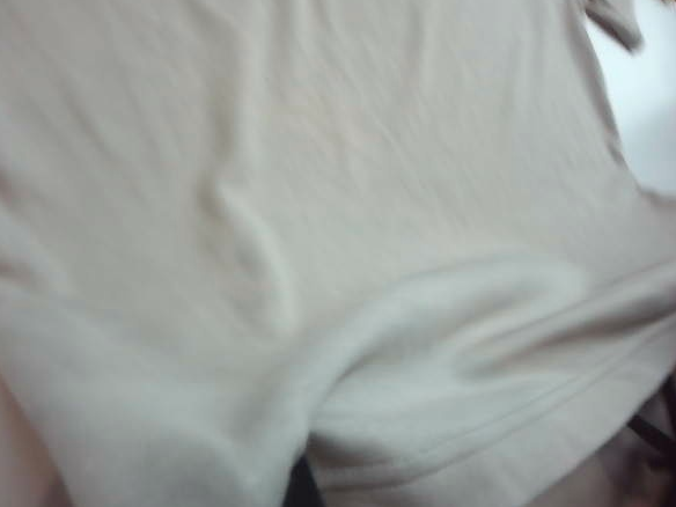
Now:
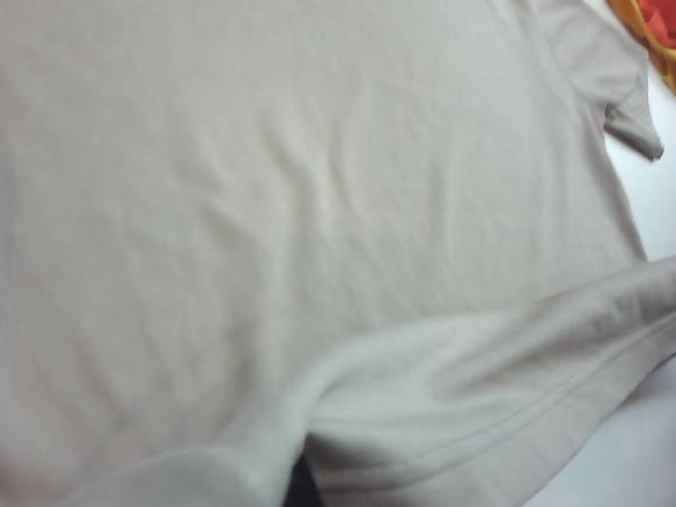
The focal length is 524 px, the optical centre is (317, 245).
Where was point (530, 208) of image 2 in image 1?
[507, 66]
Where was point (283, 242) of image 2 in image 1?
[260, 48]
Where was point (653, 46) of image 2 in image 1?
out of view
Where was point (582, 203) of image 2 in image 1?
[559, 73]
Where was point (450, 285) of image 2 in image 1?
[424, 120]
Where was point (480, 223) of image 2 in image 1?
[457, 70]
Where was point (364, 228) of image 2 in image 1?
[341, 50]
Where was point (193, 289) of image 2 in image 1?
[172, 76]
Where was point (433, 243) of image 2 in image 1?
[409, 78]
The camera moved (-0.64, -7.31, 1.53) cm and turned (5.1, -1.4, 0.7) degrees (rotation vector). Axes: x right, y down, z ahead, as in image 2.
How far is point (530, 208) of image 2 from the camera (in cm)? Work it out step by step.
Match in image 1: (507, 66)
Lens distortion: small
With the camera's turn undone = (507, 66) rotated by (-5.1, 1.4, -0.7) degrees = (515, 113)
Shift in y = 113 − 208 = -95 px
Pixels from centre = 113 − 245 = -132 px
Depth = (focal length × move down − pixels from centre × move ahead) ÷ shift = (524 × (-7.31) − (-132) × 1.53) ÷ (-95) = (-3830.44 − (-201.96)) ÷ (-95) = -3628.48 ÷ (-95) = 38.2 cm
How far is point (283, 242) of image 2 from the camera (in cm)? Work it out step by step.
Match in image 1: (260, 48)
Lens distortion: small
With the camera's turn undone = (260, 48) rotated by (-5.1, 1.4, -0.7) degrees = (272, 101)
Shift in y = 101 − 242 = -141 px
Pixels from centre = 101 − 245 = -144 px
Depth = (focal length × move down − pixels from centre × move ahead) ÷ shift = (524 × (-7.31) − (-144) × 1.53) ÷ (-141) = (-3830.44 − (-220.32)) ÷ (-141) = -3610.12 ÷ (-141) = 25.6 cm
